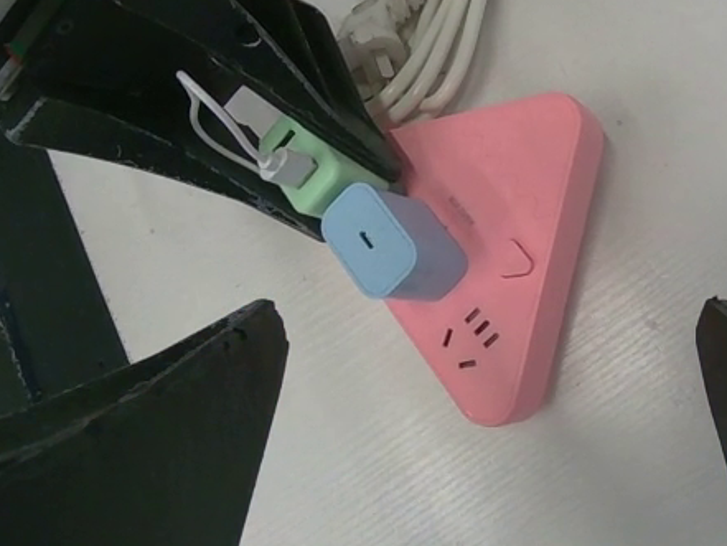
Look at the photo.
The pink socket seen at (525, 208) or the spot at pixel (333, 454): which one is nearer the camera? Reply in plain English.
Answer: I'd say the pink socket seen at (525, 208).
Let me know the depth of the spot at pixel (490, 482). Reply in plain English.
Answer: Close to 305 millimeters.
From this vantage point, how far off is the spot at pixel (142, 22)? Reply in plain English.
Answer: Maybe 248 millimeters.
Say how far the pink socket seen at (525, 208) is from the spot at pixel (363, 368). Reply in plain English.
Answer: I get 114 millimeters.
